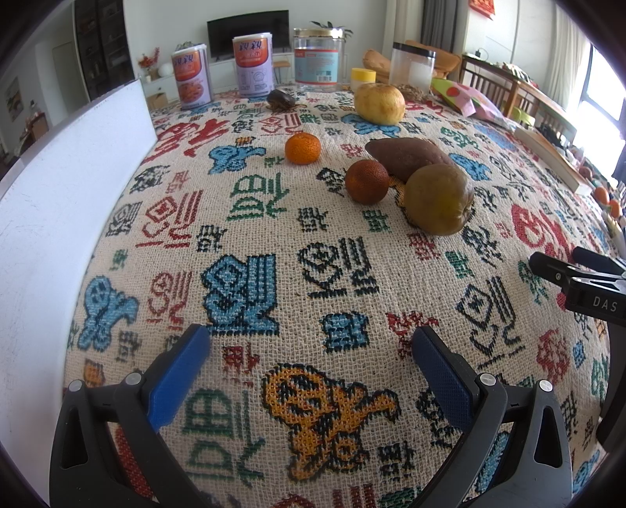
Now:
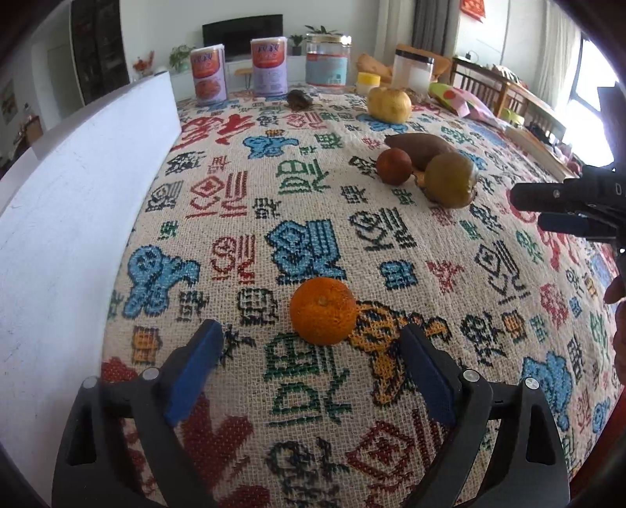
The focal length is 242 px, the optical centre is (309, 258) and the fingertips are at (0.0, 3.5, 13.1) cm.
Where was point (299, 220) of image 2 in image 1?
[241, 254]
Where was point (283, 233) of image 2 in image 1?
[220, 271]
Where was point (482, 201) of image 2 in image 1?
[480, 221]
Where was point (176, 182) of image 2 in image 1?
[136, 203]
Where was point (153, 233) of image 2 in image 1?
[107, 262]
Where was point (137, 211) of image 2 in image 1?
[98, 235]
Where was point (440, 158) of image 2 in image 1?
[423, 171]
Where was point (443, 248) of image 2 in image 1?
[416, 293]
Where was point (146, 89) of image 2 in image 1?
[120, 98]
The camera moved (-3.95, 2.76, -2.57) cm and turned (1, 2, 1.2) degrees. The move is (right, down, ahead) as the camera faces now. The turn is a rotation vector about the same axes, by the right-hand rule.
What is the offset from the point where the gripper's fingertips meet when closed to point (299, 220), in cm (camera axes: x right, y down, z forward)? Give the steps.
In image 1: (241, 254)
Lens distortion: small
Without the rotation = (241, 254) rotated by (-1, -2, -1.2) degrees = (232, 260)
Parallax in x = 232 − 299 = -67 px
Pixels from centre = 232 − 309 = -77 px
Depth = (focal length × move right − pixels from centre × move ahead) / parallax = (242 × (-3.95) − (-77) × (-2.57)) / (-67) = (-955.9 − 197.89) / (-67) = -1153.79 / (-67) = 17.2 cm
Right of the camera = (x − centre x) × depth / focal length = (299 − 309) × 17.2 / 242 = -0.7 cm
Down from the camera = (y − centre y) × depth / focal length = (220 − 258) × 17.2 / 242 = -2.7 cm
From the fingertips = (right, down, depth) − fingertips = (-0.7, -2.7, 17.2) − (0.0, 3.5, 13.1) = (-0.7, -6.2, 4.1) cm
Between the fingers? no
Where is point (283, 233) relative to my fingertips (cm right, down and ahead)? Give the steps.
In image 1: (220, 271)
Lens distortion: small
Without the rotation = (220, 271) rotated by (-1, -2, -1.2) degrees = (211, 277)
Parallax in x = 211 − 283 = -72 px
Pixels from centre = 211 − 309 = -98 px
Depth = (focal length × move right − pixels from centre × move ahead) / parallax = (242 × (-3.95) − (-98) × (-2.57)) / (-72) = (-955.9 − 251.86) / (-72) = -1207.76 / (-72) = 16.8 cm
Right of the camera = (x − centre x) × depth / focal length = (283 − 309) × 16.8 / 242 = -1.8 cm
Down from the camera = (y − centre y) × depth / focal length = (233 − 258) × 16.8 / 242 = -1.7 cm
From the fingertips = (right, down, depth) − fingertips = (-1.8, -1.7, 16.8) − (0.0, 3.5, 13.1) = (-1.8, -5.2, 3.7) cm
Between the fingers? no
